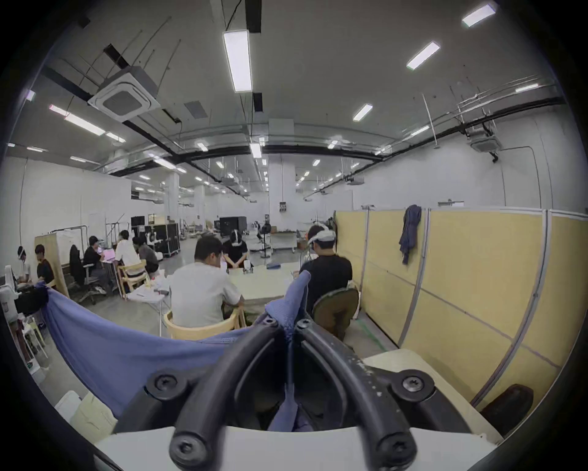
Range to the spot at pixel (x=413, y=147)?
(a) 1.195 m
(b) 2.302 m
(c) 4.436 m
(c)
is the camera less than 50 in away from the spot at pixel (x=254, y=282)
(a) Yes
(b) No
(b)
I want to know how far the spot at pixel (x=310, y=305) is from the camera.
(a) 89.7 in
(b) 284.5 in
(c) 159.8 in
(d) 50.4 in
(d)
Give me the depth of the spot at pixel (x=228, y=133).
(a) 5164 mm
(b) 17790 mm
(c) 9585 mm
(a)
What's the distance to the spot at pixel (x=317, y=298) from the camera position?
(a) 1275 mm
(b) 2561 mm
(a)
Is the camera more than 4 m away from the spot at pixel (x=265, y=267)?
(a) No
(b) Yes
(a)
